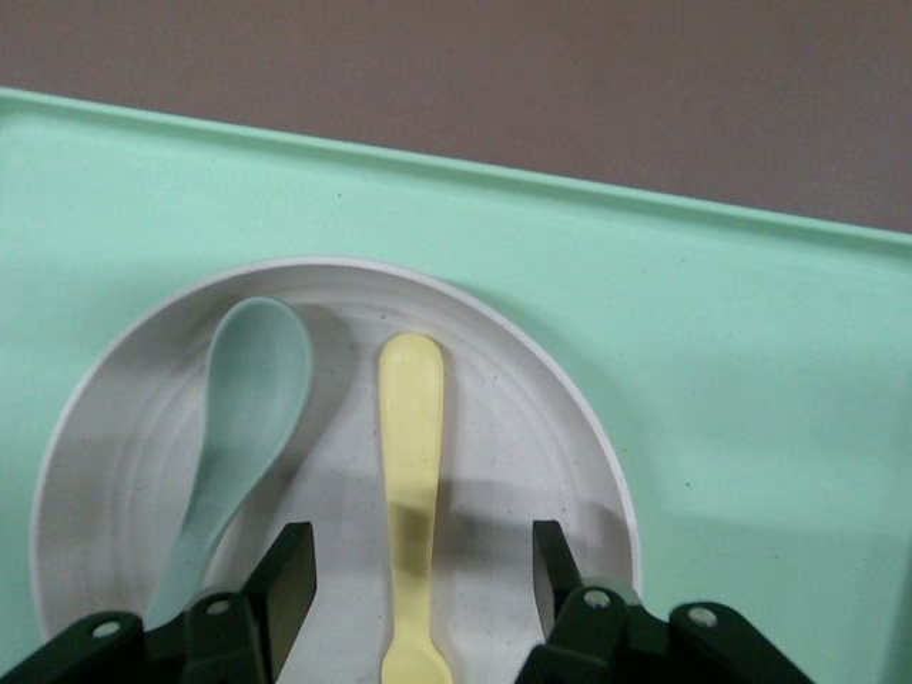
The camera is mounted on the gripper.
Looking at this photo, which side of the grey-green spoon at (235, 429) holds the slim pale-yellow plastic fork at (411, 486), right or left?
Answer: right
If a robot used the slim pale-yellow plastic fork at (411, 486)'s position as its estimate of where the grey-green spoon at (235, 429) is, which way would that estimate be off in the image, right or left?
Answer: right
